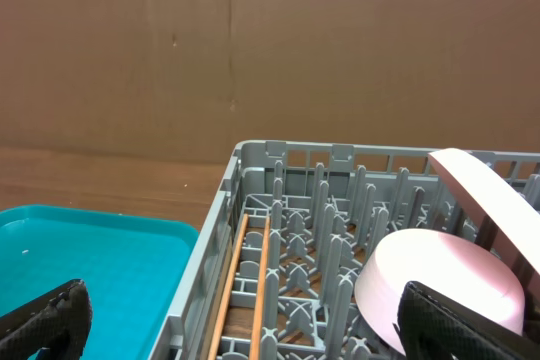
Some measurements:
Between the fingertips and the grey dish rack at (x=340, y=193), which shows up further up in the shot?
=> The grey dish rack at (x=340, y=193).
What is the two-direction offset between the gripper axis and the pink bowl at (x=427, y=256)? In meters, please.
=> Right 0.143 meters, down 0.088 meters.
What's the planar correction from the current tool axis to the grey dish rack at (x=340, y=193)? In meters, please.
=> Right 0.143 meters, down 0.150 meters.
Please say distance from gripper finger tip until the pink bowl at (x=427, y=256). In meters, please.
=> About 0.214 meters.
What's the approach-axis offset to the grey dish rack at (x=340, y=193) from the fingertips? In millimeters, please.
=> About 361 millimeters.
